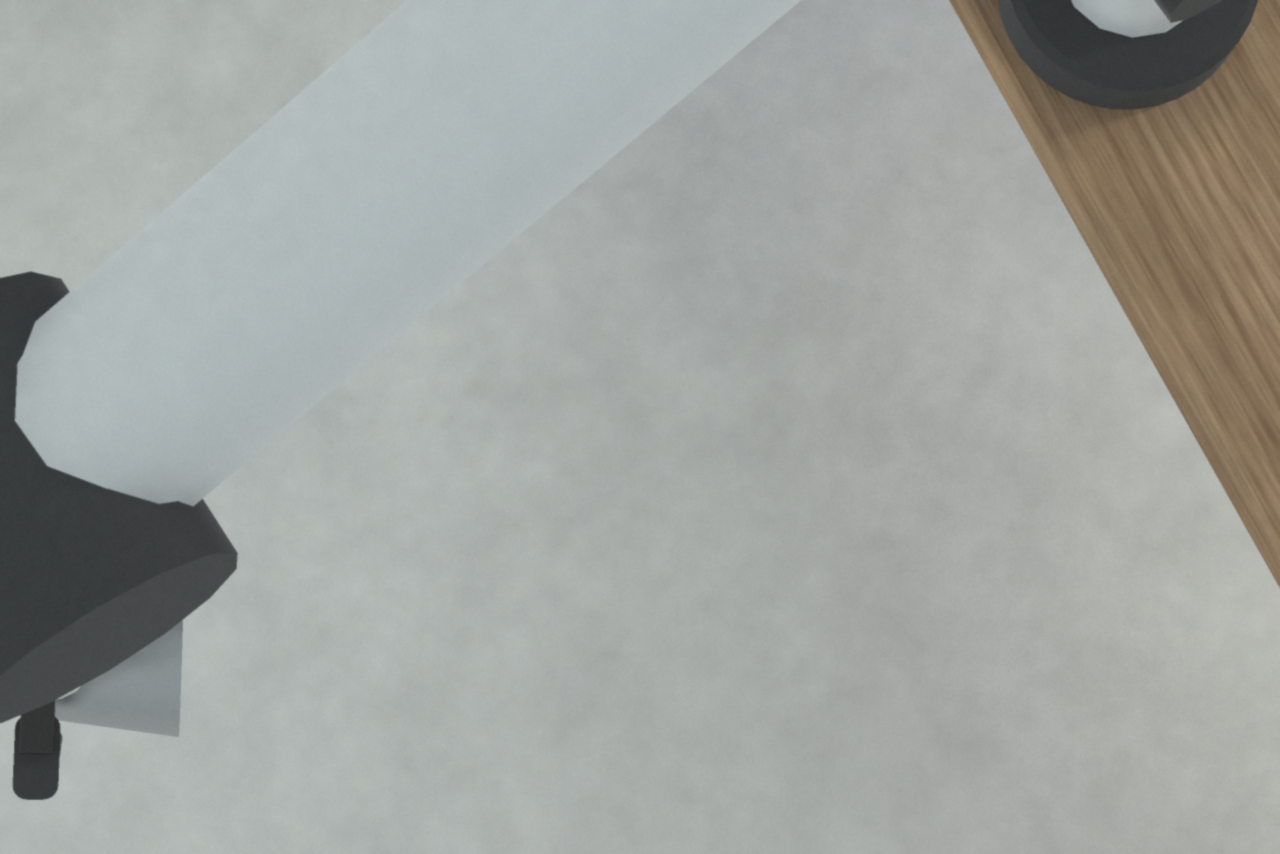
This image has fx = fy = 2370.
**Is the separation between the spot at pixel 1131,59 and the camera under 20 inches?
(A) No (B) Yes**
A

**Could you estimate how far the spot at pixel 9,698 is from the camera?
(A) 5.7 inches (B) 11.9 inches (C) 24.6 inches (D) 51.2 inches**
C

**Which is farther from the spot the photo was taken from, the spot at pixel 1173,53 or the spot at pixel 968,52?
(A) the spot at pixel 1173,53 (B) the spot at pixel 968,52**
B

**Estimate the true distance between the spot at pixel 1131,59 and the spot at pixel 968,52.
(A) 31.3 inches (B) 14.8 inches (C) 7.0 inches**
A

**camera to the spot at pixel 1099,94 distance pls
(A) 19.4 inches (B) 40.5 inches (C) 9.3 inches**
B

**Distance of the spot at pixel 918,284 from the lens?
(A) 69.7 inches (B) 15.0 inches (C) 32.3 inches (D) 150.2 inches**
A

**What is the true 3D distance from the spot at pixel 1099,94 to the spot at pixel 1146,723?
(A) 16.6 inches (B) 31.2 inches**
B

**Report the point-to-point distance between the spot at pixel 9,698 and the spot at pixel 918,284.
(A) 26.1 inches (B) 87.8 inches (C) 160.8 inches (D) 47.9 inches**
D

